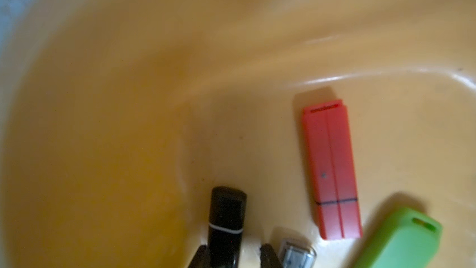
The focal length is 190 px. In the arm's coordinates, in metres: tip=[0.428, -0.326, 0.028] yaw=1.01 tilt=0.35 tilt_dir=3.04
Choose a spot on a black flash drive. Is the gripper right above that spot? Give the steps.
Black flash drive: pixel (227, 211)
Spot straight below the gripper: (240, 253)
Error right in the image ≈ -0.006 m
Error up in the image ≈ 0.021 m
Image right, in the arm's axes = (cos(yaw), sin(yaw)) = (cos(1.01), sin(1.01)) = (0.532, 0.847)
Image up, in the arm's axes = (-sin(yaw), cos(yaw)) = (-0.847, 0.532)
Move = error right × image right + error up × image up = -0.006 × (0.532, 0.847) + 0.021 × (-0.847, 0.532) = (-0.021, 0.006) m
Target = tip + move = (0.428, -0.326) + (-0.021, 0.006) = (0.407, -0.320) m
Distance to move = √((-0.021)² + 0.006²) = 0.022 m
Lined up (within 0.02 m)? 0.022 ≥ 0.02, so no
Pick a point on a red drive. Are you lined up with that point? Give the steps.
Red drive: pixel (331, 167)
Spot straight below the gripper: (240, 253)
Error right in the image ≈ 0.040 m
Error up in the image ≈ 0.044 m
Image right, in the arm's axes = (cos(yaw), sin(yaw)) = (cos(1.01), sin(1.01)) = (0.532, 0.847)
Image up, in the arm's axes = (-sin(yaw), cos(yaw)) = (-0.847, 0.532)
Move = error right × image right + error up × image up = 0.040 × (0.532, 0.847) + 0.044 × (-0.847, 0.532) = (-0.016, 0.057) m
Target = tip + move = (0.428, -0.326) + (-0.016, 0.057) = (0.412, -0.269) m
Distance to move = √((-0.016)² + 0.057²) = 0.059 m
Lined up (within 0.02 m)? 0.059 ≥ 0.02, so no
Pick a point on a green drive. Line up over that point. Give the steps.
Green drive: pixel (391, 257)
Spot straight below the gripper: (240, 253)
Error right in the image ≈ 0.066 m
Error up in the image ≈ 0.007 m (measured parallel to the ground, though from here the point appears below the landing spot)
Image right, in the arm's axes = (cos(yaw), sin(yaw)) = (cos(1.01), sin(1.01)) = (0.532, 0.847)
Image up, in the arm's axes = (-sin(yaw), cos(yaw)) = (-0.847, 0.532)
Move = error right × image right + error up × image up = 0.066 × (0.532, 0.847) + 0.007 × (-0.847, 0.532) = (0.029, 0.060) m
Target = tip + move = (0.428, -0.326) + (0.029, 0.060) = (0.457, -0.266) m
Distance to move = √(0.029² + 0.060²) = 0.067 m
Lined up to begin with (within 0.02 m)? 0.067 ≥ 0.02, so no
